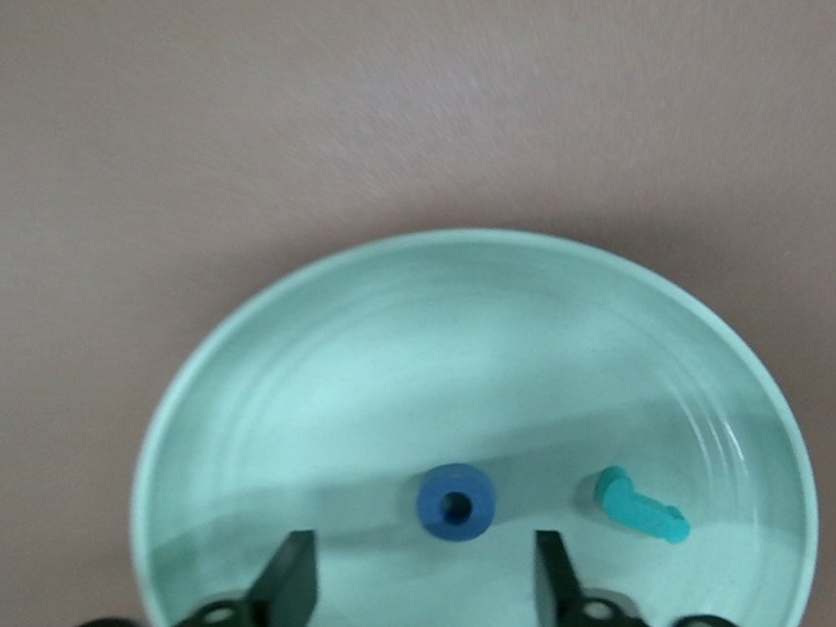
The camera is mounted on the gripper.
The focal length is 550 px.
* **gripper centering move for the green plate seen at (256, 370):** Left: 0.049 meters; up: 0.056 meters.
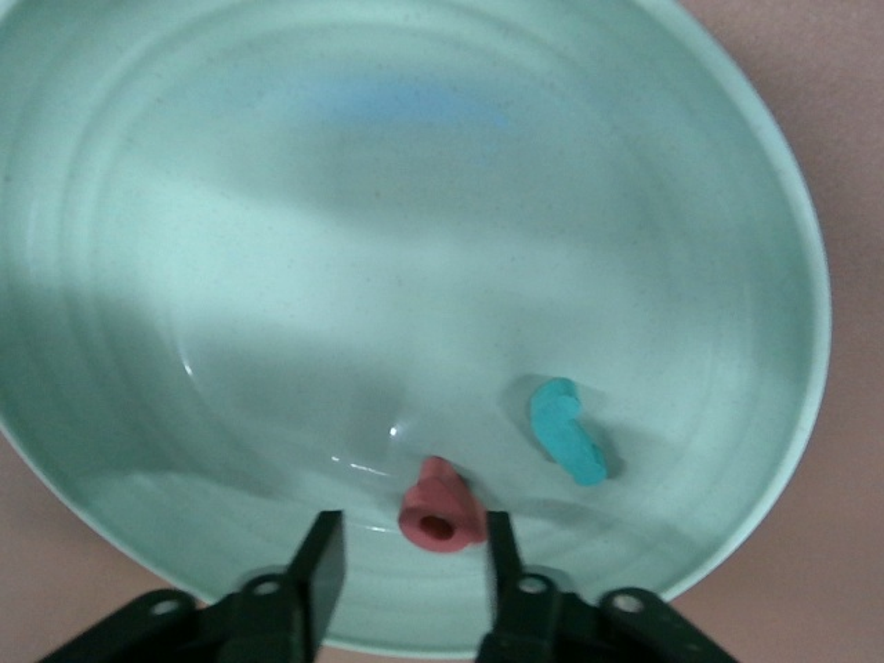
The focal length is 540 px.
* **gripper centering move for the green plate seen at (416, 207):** Right: 0.004 meters; up: 0.095 meters.
